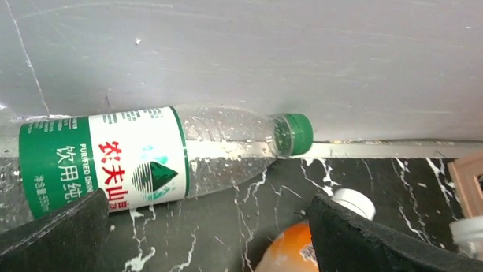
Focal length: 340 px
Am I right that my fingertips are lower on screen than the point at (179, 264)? No.
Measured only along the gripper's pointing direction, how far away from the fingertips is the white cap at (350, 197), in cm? 5.1cm more.
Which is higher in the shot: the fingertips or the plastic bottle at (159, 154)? The plastic bottle at (159, 154) is higher in the shot.
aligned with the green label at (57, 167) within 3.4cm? No
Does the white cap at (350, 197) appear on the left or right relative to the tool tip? The white cap at (350, 197)? right.
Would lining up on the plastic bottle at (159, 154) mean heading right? No
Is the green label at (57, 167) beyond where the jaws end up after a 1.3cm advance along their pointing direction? Yes
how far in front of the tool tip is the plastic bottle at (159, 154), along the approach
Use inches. Roughly 1.9in.
